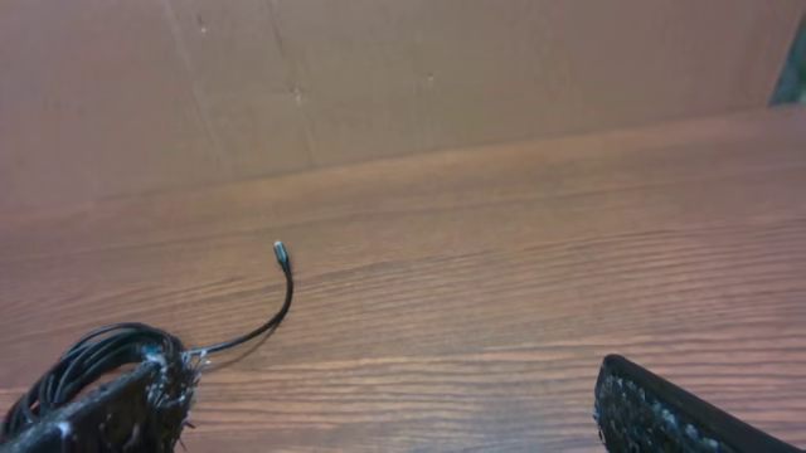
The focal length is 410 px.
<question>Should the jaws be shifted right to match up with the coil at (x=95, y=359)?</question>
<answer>No</answer>
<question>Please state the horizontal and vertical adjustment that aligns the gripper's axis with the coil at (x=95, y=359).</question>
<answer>25.9 centimetres left, 17.5 centimetres down</answer>
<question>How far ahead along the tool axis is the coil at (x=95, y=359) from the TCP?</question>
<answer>19.0 centimetres</answer>
